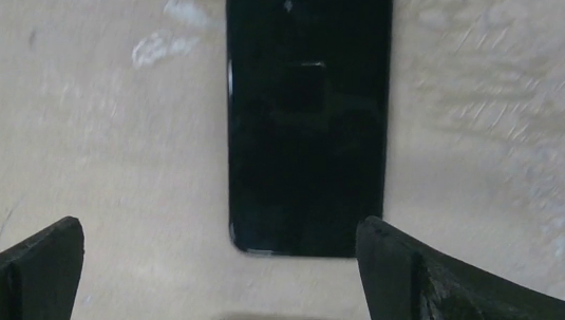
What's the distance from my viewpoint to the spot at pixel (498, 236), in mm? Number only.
224
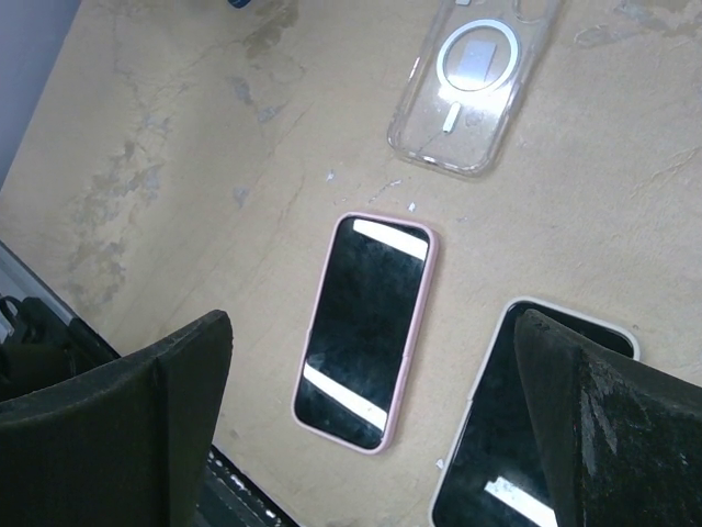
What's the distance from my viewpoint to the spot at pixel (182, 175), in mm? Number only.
430
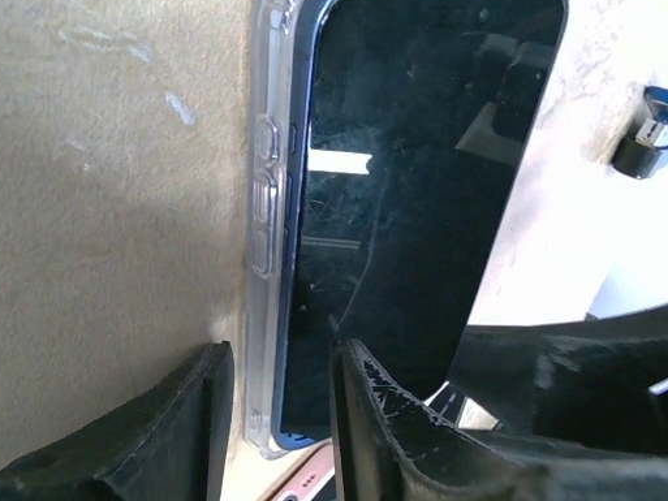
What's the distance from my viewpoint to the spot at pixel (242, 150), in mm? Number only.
124
